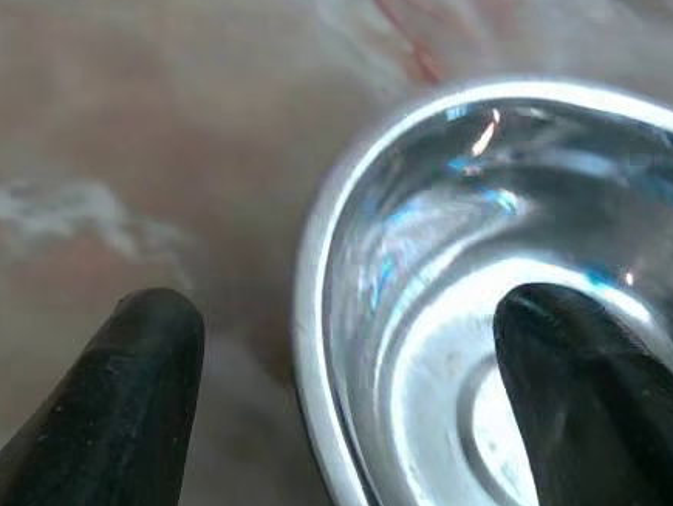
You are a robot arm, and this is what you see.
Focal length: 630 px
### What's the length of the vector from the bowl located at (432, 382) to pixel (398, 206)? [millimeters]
44

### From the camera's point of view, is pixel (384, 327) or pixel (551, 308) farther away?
pixel (384, 327)

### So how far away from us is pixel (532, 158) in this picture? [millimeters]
159

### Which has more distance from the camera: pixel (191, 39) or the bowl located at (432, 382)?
pixel (191, 39)

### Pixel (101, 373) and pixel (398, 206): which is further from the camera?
pixel (398, 206)

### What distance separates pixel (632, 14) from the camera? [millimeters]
292

